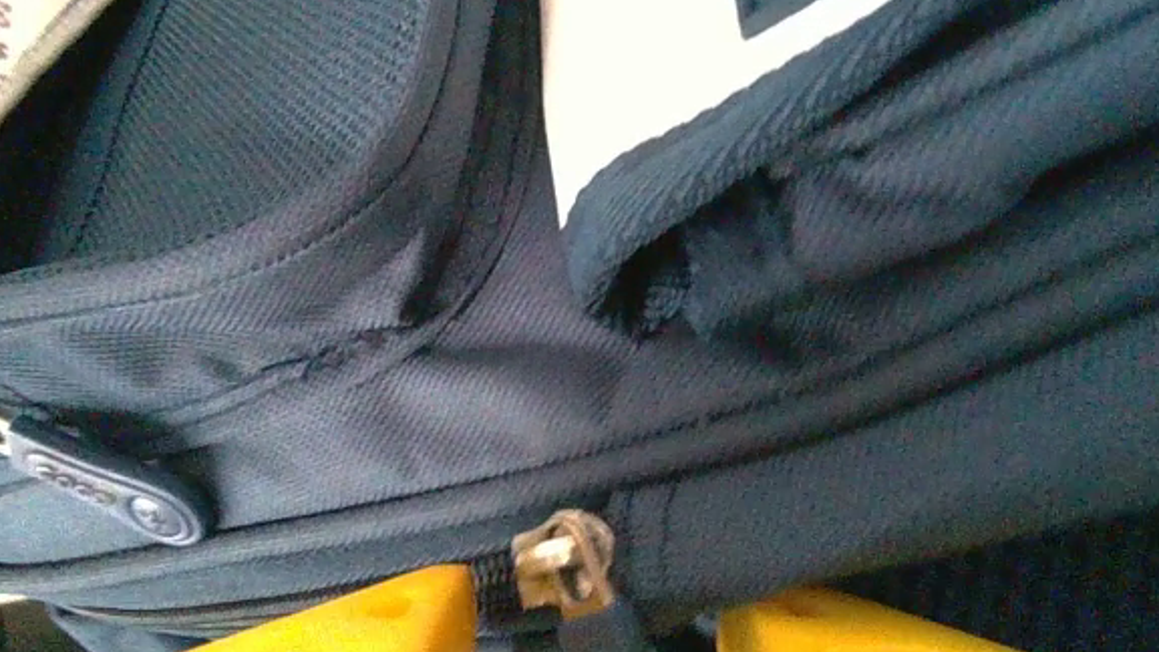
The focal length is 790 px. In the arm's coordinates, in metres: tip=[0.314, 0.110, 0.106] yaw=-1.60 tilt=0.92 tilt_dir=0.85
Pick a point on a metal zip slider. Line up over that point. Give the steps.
Metal zip slider: at (562, 558)
Where the gripper would land: (597, 607)
Offset right in the image ≈ 0.005 m (measured in the arm's xy plane; from this camera angle, the point appears left of the landing spot)
Offset up in the image ≈ 0.008 m
Image right, in the arm's axes = (cos(yaw), sin(yaw)) = (cos(-1.60), sin(-1.60)) = (-0.029, -1.000)
Image up, in the arm's axes = (-sin(yaw), cos(yaw)) = (1.000, -0.029)
Move = offset right × image right + offset up × image up = 0.005 × (-0.029, -1.000) + 0.008 × (1.000, -0.029) = (0.008, -0.005) m
Goal = tip + move = (0.314, 0.110) + (0.008, -0.005) = (0.322, 0.105) m
Length of the move = √(0.008² + (-0.005)²) = 0.009 m
Lined up before the move (within 0.02 m)? 0.009 < 0.02, so yes
